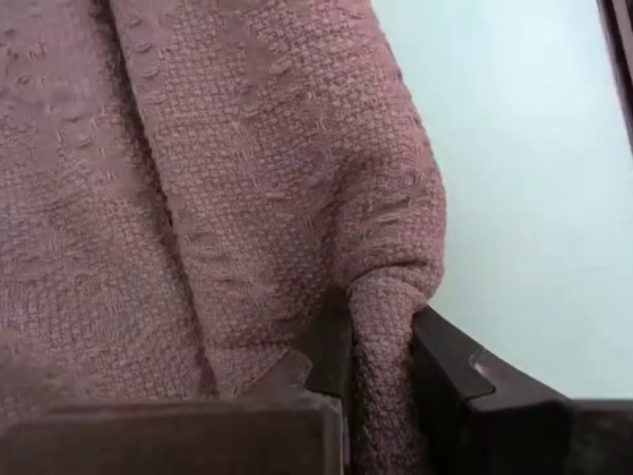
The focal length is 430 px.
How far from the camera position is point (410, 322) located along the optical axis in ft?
0.28

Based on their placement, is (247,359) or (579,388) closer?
(247,359)

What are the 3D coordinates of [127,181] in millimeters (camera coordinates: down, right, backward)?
(-14, -49, -112)

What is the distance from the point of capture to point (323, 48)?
0.323 ft

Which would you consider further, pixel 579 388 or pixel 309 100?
pixel 579 388

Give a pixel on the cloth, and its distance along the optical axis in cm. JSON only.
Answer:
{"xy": [380, 346], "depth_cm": 8.0}

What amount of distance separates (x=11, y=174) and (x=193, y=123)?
47mm

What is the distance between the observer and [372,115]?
9.6 cm

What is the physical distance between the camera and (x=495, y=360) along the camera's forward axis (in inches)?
2.70

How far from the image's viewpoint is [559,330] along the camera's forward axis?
148 millimetres

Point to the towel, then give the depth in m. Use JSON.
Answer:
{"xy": [384, 297], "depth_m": 0.085}

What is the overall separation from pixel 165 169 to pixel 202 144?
0.037 ft

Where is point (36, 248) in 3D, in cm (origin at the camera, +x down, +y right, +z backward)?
(0.3, -6.9, -10.7)

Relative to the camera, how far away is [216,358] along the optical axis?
0.349ft

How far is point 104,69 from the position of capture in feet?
0.38

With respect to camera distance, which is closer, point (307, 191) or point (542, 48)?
point (307, 191)

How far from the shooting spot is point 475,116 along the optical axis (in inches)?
6.01

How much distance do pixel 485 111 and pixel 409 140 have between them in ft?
0.25

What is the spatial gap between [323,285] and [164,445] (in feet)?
0.23
